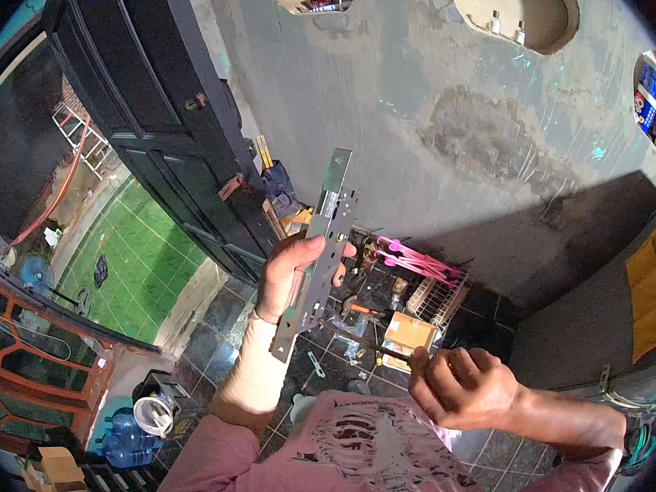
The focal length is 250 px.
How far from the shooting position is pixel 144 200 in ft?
8.236

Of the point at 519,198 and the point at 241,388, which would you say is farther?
the point at 519,198

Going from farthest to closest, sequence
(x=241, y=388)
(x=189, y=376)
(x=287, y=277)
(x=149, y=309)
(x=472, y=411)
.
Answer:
(x=149, y=309) > (x=189, y=376) > (x=241, y=388) > (x=287, y=277) > (x=472, y=411)

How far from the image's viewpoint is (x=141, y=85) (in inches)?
13.30

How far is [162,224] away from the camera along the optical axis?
215.0 cm

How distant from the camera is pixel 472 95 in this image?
0.659 meters

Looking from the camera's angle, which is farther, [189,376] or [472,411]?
[189,376]

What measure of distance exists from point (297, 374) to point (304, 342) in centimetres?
19.8

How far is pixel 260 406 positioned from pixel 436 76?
101.4 centimetres

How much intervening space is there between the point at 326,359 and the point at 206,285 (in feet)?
3.358

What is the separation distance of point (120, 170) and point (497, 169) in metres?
4.217

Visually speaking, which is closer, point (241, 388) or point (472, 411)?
point (472, 411)

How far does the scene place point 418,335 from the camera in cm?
137.0

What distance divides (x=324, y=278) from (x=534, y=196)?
1064 mm

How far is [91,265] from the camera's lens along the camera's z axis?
2.047 m

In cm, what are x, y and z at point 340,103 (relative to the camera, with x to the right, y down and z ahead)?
(5.9, -63.8, 100.6)

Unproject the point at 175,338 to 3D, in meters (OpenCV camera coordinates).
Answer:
(-1.139, 0.691, 1.551)

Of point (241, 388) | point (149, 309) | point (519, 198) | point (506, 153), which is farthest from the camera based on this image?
point (149, 309)

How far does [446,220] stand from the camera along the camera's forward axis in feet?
4.129

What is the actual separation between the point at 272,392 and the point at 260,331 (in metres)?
0.118

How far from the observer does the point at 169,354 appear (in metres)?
1.444

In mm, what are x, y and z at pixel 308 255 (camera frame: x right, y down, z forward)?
(-18, 8, 236)

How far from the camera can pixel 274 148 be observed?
152.6cm
